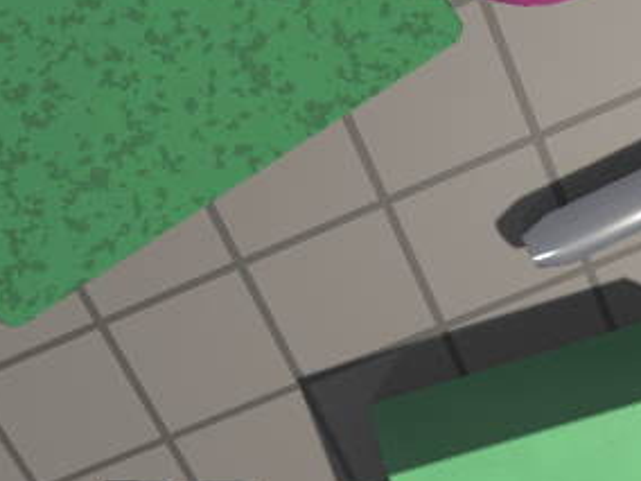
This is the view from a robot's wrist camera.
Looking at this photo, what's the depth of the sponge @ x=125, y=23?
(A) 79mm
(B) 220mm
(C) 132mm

(B)

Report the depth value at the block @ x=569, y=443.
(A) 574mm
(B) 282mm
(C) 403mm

(B)

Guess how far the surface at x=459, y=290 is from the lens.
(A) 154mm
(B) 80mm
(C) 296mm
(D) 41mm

(C)

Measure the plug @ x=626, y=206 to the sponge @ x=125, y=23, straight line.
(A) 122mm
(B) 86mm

(A)

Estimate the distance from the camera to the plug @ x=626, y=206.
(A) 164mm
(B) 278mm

(B)

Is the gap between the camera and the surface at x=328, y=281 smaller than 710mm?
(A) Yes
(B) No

(A)

